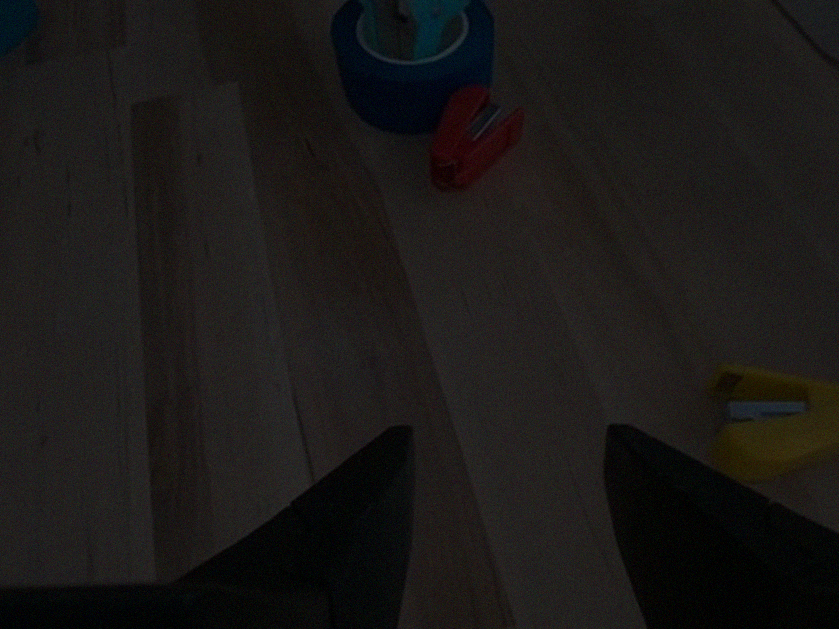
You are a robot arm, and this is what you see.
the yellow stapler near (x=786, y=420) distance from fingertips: 89 mm
